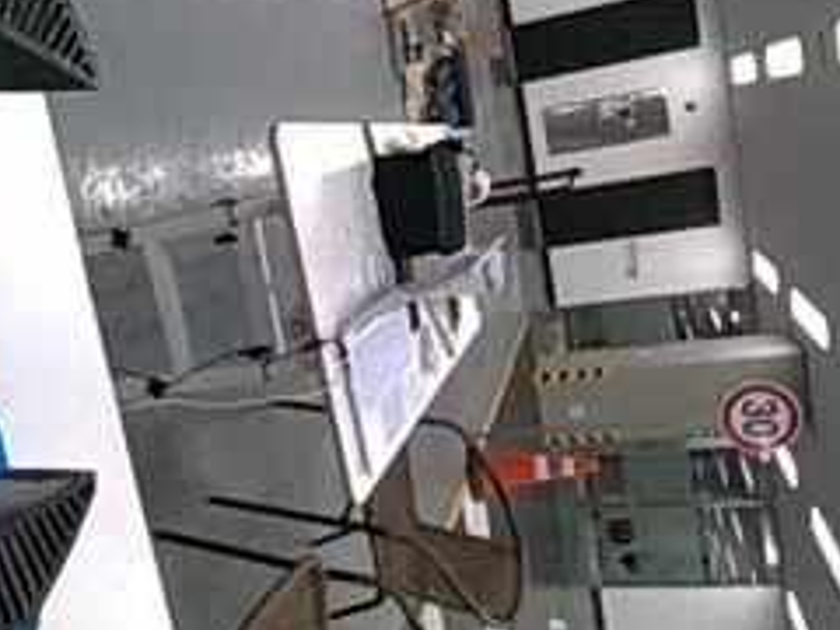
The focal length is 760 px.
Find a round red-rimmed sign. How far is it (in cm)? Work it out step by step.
Location: (764, 407)
Edges: (722, 418), (799, 418)
Span in the image = 799 - 722 = 77 px
Physical span ≈ 43.9 cm
Distance = focal length * physical span / span in the image = 760 * 43.9 / 77 = 433.3 cm
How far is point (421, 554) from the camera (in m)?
2.044
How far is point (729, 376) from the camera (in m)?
7.519
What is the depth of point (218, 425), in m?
2.149
